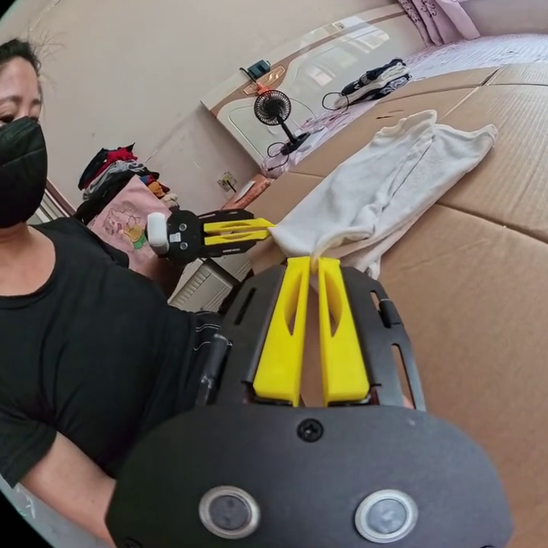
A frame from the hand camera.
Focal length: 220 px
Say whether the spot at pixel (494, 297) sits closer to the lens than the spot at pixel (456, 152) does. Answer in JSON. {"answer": true}
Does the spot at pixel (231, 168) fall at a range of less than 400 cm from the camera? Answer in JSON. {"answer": true}
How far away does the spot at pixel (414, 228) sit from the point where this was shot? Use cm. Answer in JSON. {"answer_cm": 32.1}
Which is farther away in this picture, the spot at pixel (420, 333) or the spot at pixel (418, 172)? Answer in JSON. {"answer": "spot at pixel (418, 172)"}
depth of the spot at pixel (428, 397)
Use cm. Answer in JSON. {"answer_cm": 17.7}
